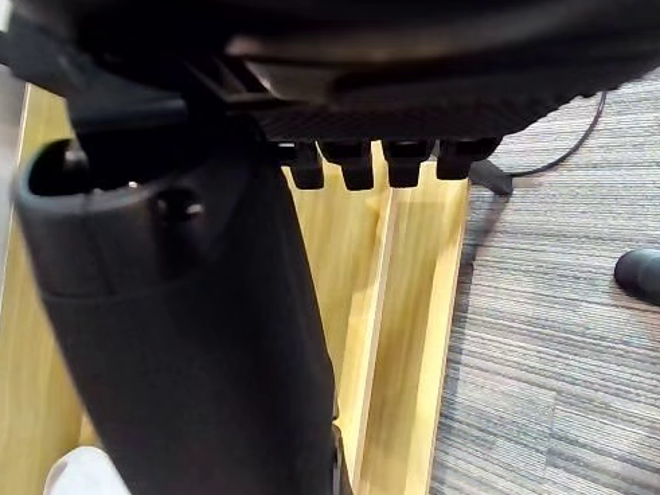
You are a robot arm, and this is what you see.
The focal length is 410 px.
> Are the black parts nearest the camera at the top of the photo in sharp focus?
No, the parts closest to the camera look blurry.
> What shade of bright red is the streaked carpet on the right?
It isn't red; it's grey.
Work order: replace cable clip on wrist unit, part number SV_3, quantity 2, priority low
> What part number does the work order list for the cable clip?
SV_3
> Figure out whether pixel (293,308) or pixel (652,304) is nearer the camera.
pixel (293,308)
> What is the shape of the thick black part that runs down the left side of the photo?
It is roughly cylindrical, like a wide tube.
